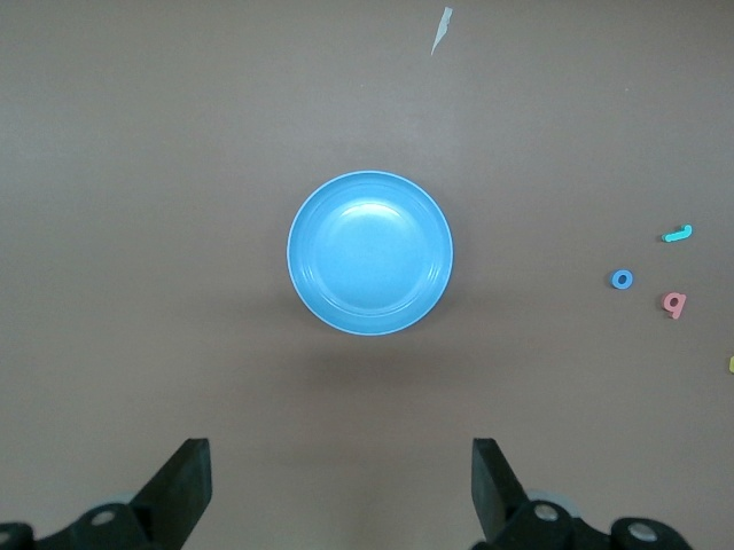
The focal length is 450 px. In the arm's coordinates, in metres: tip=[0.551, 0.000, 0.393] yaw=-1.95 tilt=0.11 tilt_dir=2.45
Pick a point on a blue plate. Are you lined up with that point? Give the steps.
Blue plate: pixel (371, 249)
Where the gripper would land: (373, 268)
Error right in the picture ≈ -0.002 m
Error up in the picture ≈ 0.024 m
Picture right, in the arm's axes = (cos(yaw), sin(yaw)) = (cos(-1.95), sin(-1.95)) = (-0.370, -0.929)
Picture up, in the arm's axes = (-sin(yaw), cos(yaw)) = (0.929, -0.370)
Move = error right × picture right + error up × picture up = -0.002 × (-0.370, -0.929) + 0.024 × (0.929, -0.370) = (0.023, -0.007) m
Target = tip + move = (0.551, 0.000) + (0.023, -0.007) = (0.574, -0.007) m
Distance to move = √(0.023² + (-0.007)²) = 0.024 m
Lined up (within 0.02 m)? 0.024 ≥ 0.02, so no
